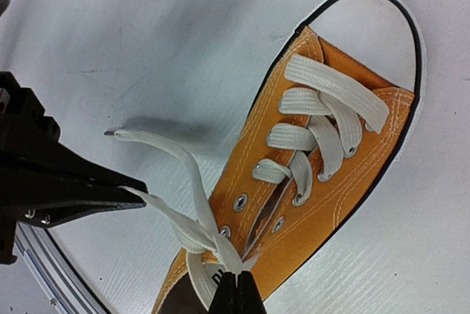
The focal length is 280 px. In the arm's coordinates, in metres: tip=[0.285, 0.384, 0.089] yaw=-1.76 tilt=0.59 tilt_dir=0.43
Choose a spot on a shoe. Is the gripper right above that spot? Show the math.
Shoe: at (335, 113)
Going straight down, the gripper lands at: (269, 248)
Gap right in the picture ≈ 0.029 m
Gap up in the picture ≈ 0.063 m
Picture right, in the arm's axes = (cos(yaw), sin(yaw)) = (cos(-1.76), sin(-1.76)) = (-0.188, -0.982)
Picture up, in the arm's axes = (-sin(yaw), cos(yaw)) = (0.982, -0.188)
Move = gap right · picture right + gap up · picture up = 0.029 · (-0.188, -0.982) + 0.063 · (0.982, -0.188) = (0.056, -0.040) m
Goal = tip + move = (0.285, 0.384) + (0.056, -0.040) = (0.341, 0.344) m
Length of the move = √(0.056² + (-0.040)²) = 0.069 m
Lined up (within 0.02 m)? 0.069 ≥ 0.02, so no
